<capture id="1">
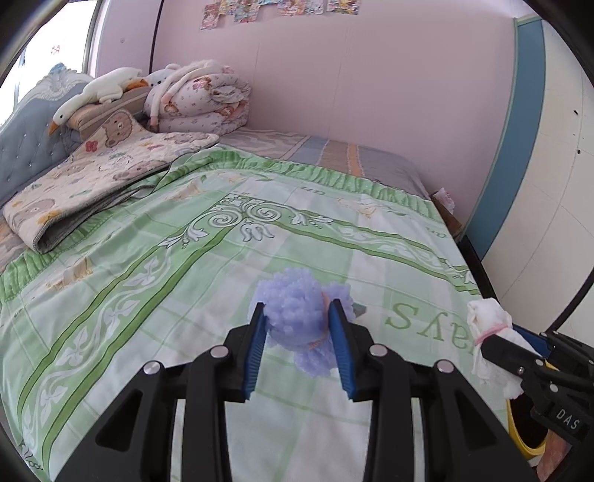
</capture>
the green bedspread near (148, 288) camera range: 274 mm
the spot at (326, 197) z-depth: 595 mm
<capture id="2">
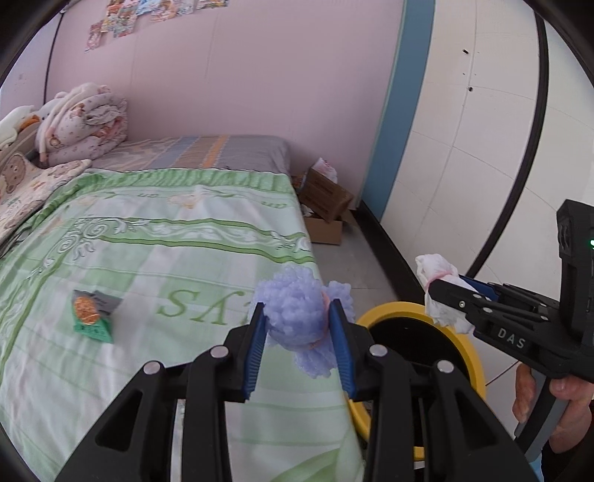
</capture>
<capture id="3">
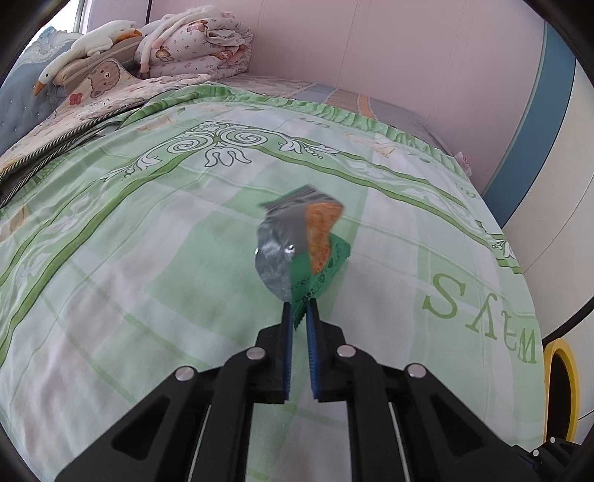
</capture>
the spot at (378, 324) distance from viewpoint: 139 mm
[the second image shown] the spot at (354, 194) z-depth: 1686 mm
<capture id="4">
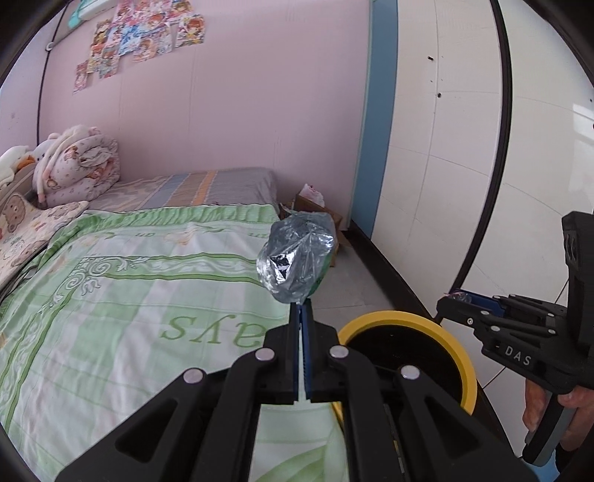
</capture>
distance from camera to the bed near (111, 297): 344 mm
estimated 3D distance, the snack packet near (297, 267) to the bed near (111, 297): 450 mm
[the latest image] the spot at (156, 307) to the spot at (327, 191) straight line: 1501 mm
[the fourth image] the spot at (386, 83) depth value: 1025 mm
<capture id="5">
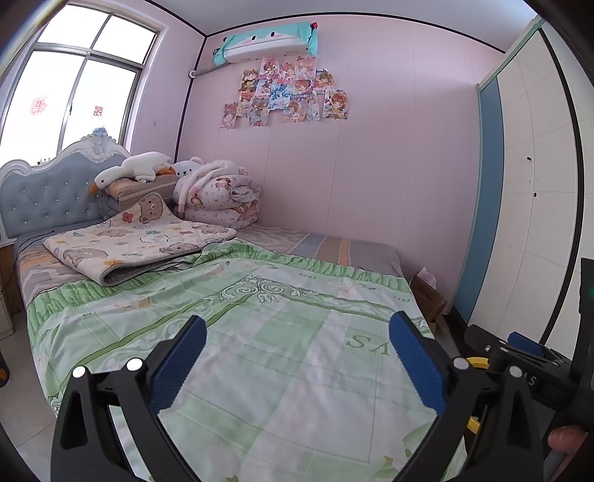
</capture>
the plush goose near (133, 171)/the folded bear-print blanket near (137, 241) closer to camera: the folded bear-print blanket
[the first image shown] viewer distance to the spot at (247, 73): 1249 mm
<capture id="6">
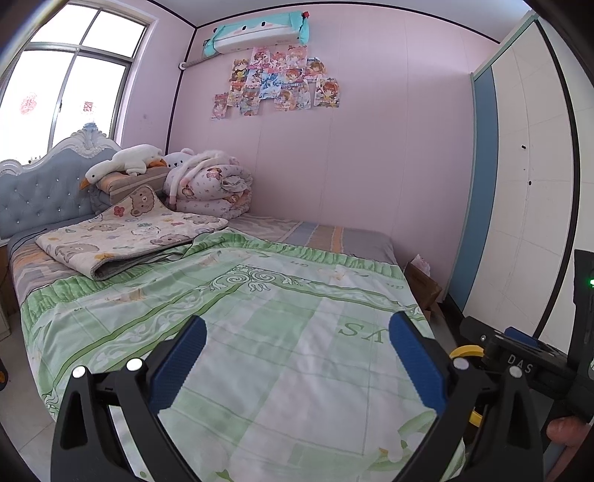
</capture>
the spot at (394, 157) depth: 1523 mm
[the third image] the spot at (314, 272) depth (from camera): 117 mm
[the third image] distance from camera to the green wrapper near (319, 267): 118 mm
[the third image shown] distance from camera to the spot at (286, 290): 113 mm
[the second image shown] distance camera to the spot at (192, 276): 325 mm
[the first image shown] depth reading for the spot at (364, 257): 397 mm
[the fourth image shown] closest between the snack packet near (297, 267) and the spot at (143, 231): the snack packet near (297, 267)
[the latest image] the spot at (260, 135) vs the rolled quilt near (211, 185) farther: the spot at (260, 135)
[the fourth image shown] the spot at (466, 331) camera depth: 651 mm
